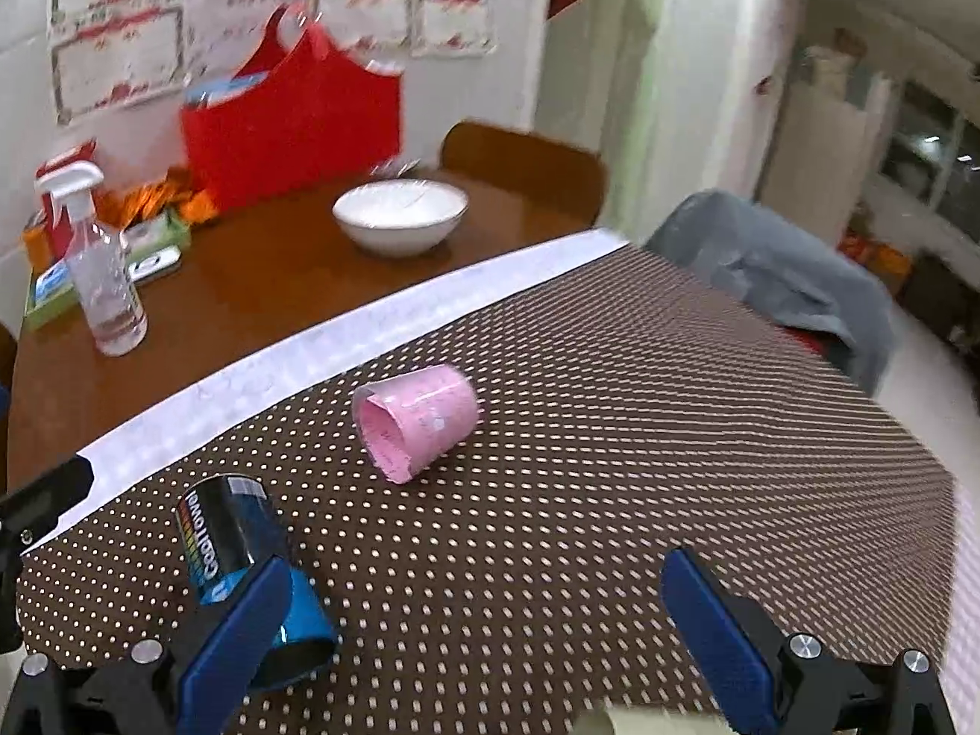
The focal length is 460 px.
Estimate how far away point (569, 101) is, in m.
1.78
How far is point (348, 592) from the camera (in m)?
0.26
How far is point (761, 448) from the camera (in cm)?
37.1
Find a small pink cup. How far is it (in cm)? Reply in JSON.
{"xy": [409, 418], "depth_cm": 29.7}
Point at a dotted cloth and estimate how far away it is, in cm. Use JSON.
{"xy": [493, 601], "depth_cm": 26.6}
